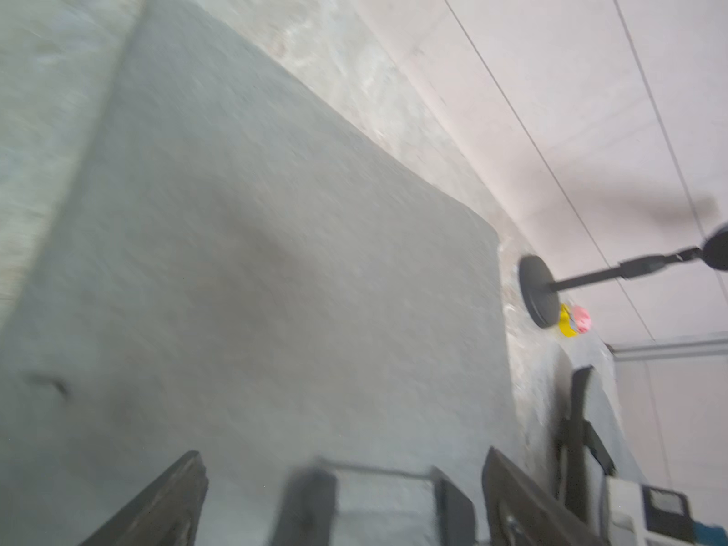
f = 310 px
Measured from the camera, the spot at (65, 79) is 0.155 m away.
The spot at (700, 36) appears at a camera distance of 0.345 m.
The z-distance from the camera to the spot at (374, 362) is 0.231 m.
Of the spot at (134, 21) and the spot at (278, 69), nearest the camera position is the spot at (134, 21).
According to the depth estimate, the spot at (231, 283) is 0.180 m from the camera.
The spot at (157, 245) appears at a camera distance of 0.160 m.
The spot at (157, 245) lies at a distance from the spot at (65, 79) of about 0.093 m.
